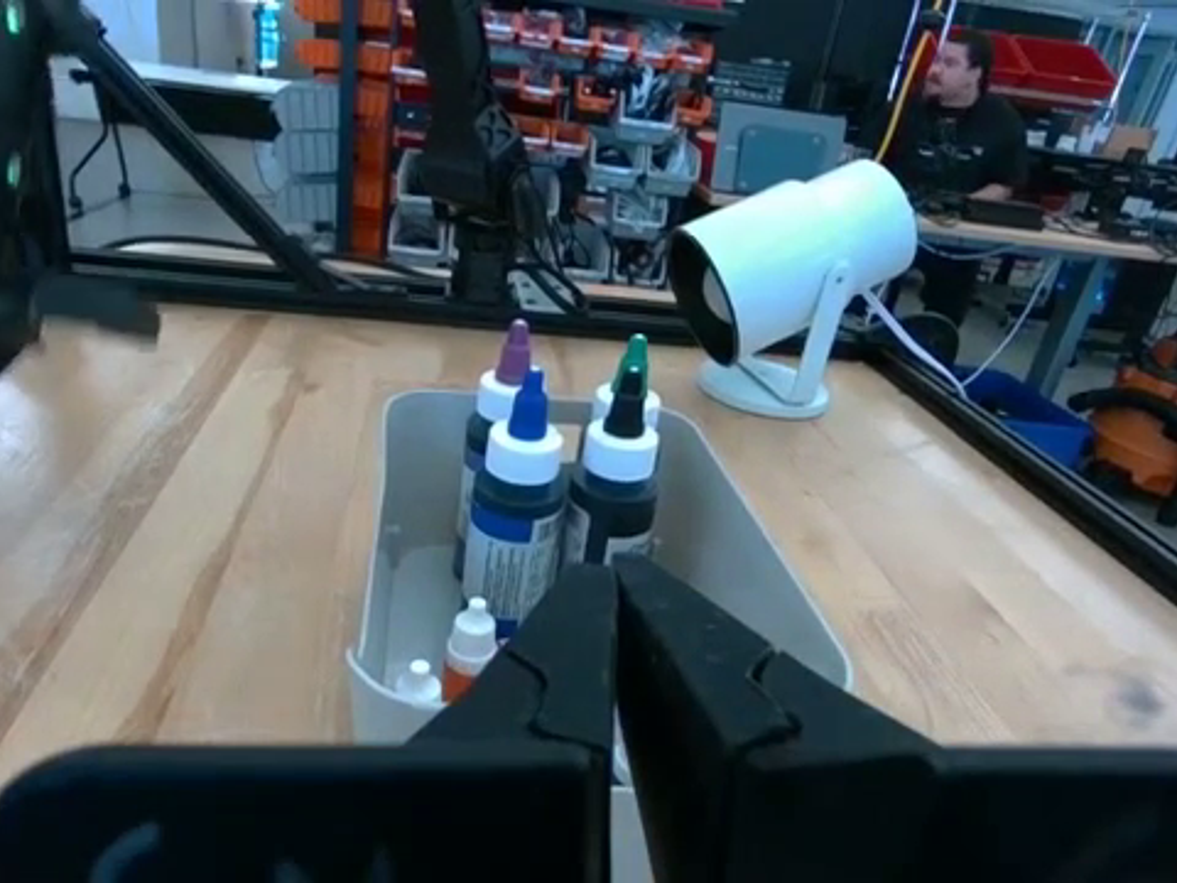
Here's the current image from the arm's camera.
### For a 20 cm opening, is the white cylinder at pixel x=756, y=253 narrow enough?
Yes.

